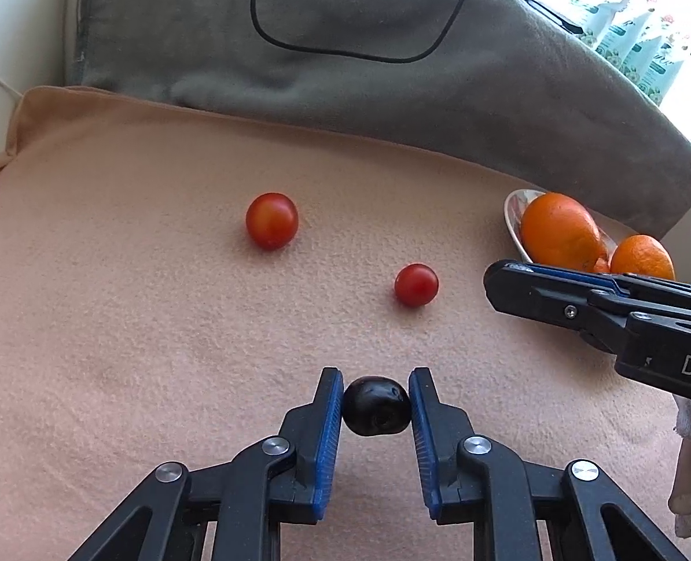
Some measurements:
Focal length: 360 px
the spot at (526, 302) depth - 12 cm.
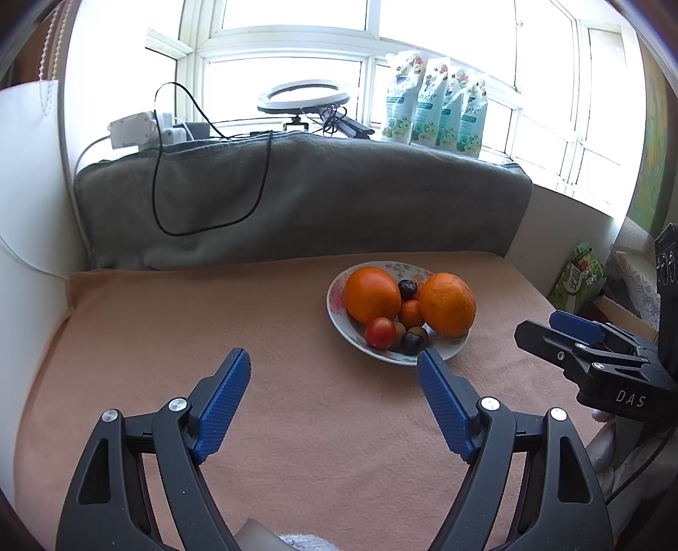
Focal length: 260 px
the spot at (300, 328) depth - 30 cm.
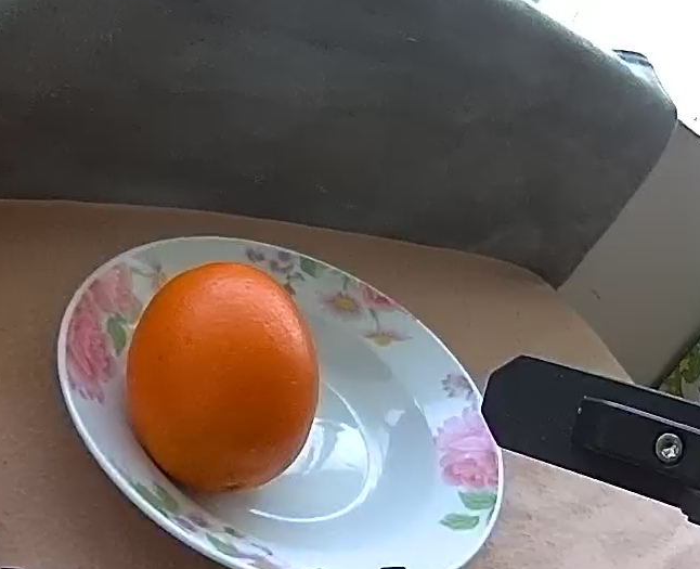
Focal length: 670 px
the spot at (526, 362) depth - 13 cm.
